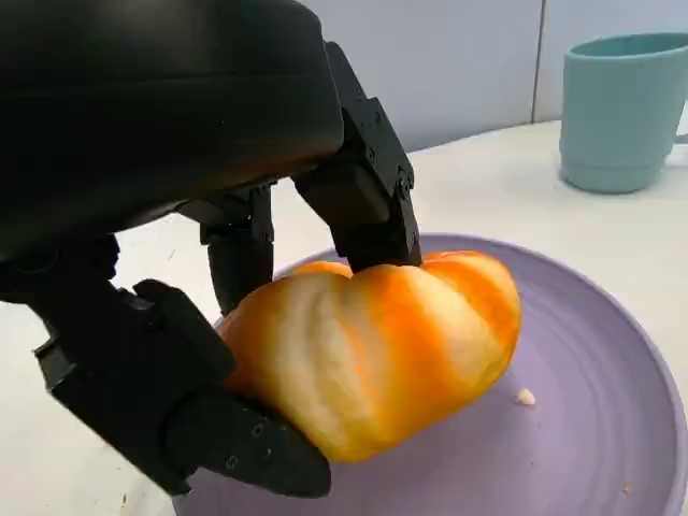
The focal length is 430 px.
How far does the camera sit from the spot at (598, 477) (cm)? about 14.6 cm
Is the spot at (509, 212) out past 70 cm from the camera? nope
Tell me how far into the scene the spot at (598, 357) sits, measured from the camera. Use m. about 0.182 m
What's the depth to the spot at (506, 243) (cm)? about 23.1 cm
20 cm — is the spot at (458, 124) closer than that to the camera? nope
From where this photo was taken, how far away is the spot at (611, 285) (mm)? about 231 mm
